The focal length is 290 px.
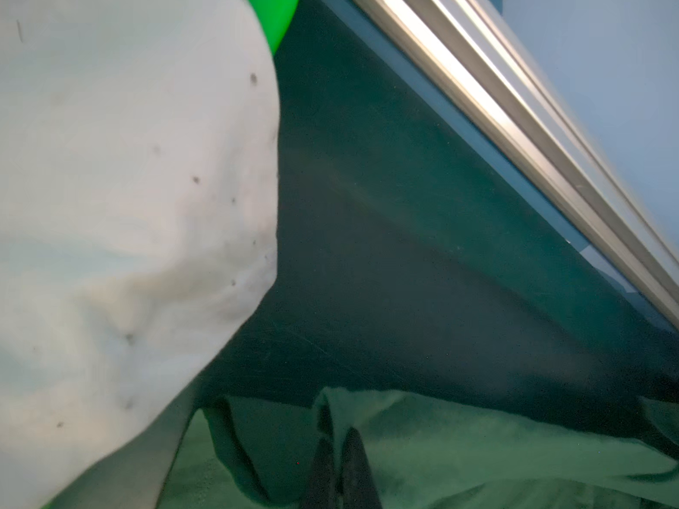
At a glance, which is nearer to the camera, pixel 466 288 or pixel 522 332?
pixel 466 288

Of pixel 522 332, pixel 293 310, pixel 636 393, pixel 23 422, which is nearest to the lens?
pixel 23 422

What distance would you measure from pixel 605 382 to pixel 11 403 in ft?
1.728

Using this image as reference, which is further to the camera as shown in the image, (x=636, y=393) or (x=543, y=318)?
(x=636, y=393)

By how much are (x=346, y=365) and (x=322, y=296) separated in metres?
0.052

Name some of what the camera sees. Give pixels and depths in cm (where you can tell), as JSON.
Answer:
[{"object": "bright green basket", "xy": [284, 13], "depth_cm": 10.2}, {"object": "aluminium rail", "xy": [532, 152], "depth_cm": 20.8}, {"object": "speckled cream-white t-shirt", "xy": [83, 219], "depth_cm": 7.4}, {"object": "dark green t-shirt", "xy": [487, 456]}]

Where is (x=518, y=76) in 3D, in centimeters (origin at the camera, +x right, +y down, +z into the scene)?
(11.1, -10.4, 18.6)

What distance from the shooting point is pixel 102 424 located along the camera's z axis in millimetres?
71

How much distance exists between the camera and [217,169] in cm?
8.7

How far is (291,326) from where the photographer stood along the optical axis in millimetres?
195

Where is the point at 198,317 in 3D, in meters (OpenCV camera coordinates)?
(-0.046, 0.019, 0.093)

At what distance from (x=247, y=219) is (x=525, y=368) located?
1.065 feet

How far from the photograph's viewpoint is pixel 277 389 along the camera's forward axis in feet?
0.619

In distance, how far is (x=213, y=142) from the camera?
85 millimetres

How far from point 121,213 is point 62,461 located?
5.8 centimetres

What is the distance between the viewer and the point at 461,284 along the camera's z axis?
26.6 cm

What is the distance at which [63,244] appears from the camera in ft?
0.239

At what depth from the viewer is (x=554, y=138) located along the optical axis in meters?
0.201
